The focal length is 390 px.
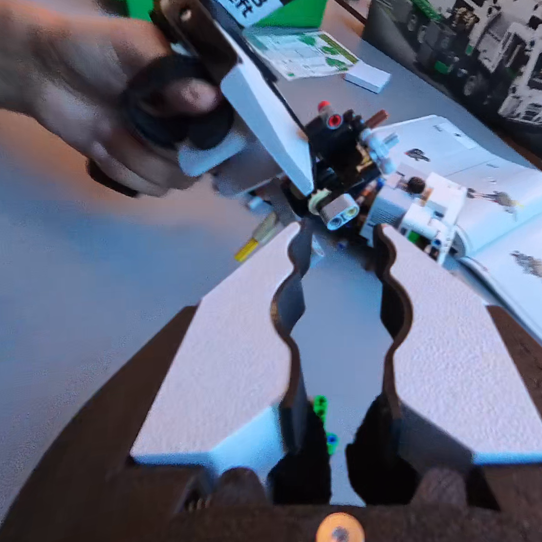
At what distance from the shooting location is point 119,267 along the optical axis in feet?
0.939

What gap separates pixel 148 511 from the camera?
6.1cm

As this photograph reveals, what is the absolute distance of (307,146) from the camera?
172 mm

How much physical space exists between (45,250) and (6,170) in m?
0.088

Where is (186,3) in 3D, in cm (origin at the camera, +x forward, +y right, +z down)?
(18.7, -3.5, -12.0)

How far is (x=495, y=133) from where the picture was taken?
1.560ft

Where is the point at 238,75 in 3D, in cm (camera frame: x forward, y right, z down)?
(17.6, -1.2, -8.5)

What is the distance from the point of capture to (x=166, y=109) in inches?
8.03

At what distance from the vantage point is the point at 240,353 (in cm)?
8.4

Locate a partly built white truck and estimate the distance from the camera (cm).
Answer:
(423, 212), 25.7 cm

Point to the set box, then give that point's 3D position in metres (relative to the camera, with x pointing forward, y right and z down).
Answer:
[512,2], at (0.405, 0.280, -0.311)

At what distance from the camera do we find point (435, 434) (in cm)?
6.2

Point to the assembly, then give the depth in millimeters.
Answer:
(337, 149), 171 millimeters

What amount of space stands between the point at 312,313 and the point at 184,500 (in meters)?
0.219

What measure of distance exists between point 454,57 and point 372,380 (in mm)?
467

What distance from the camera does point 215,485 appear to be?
6.7cm
